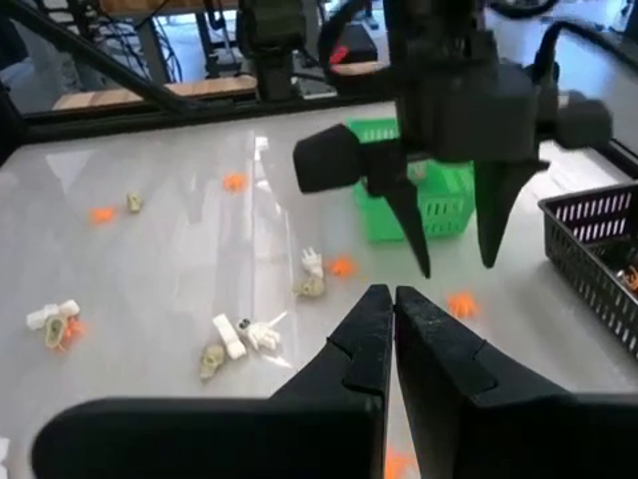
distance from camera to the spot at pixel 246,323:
0.324 m.
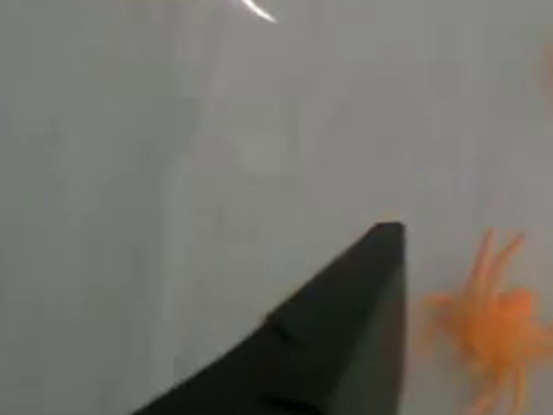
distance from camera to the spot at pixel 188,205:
0.140 m.
